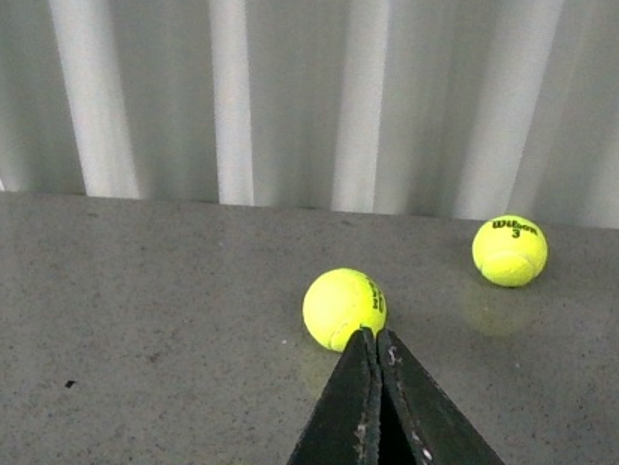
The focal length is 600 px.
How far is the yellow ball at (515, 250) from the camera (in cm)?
54.4
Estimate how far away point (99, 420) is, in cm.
41.9
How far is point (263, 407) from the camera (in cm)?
43.7
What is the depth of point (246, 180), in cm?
67.7
